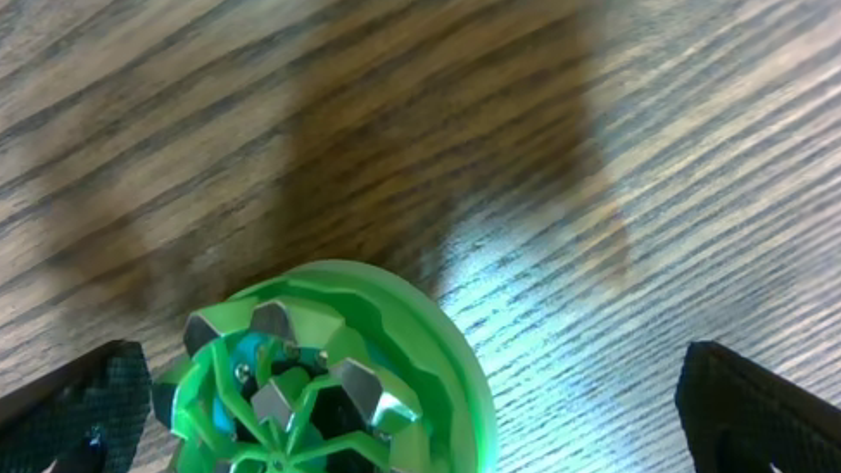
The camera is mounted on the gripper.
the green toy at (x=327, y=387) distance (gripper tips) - 1 in
